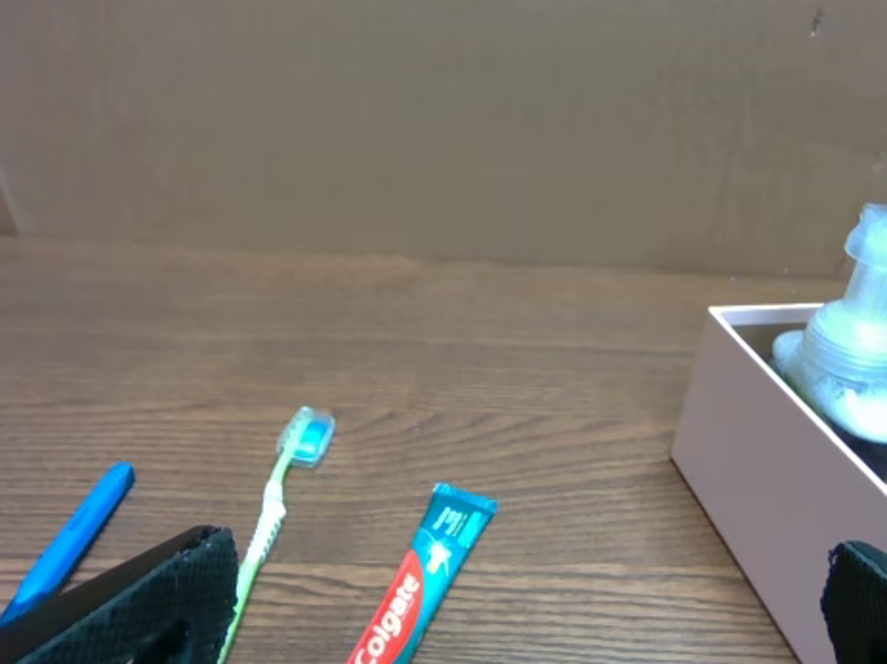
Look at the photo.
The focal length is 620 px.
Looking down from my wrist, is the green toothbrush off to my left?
Yes
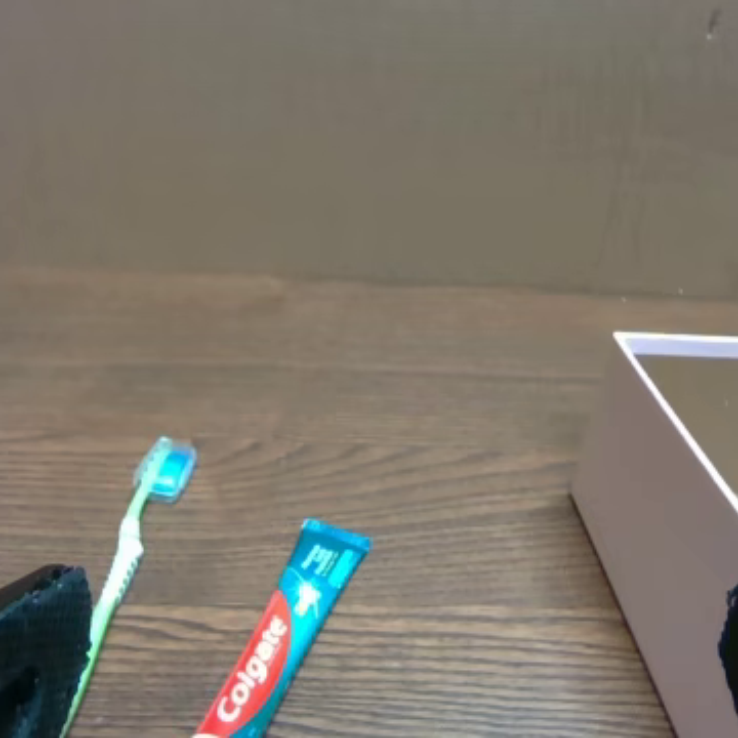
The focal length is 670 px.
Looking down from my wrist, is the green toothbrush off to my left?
Yes
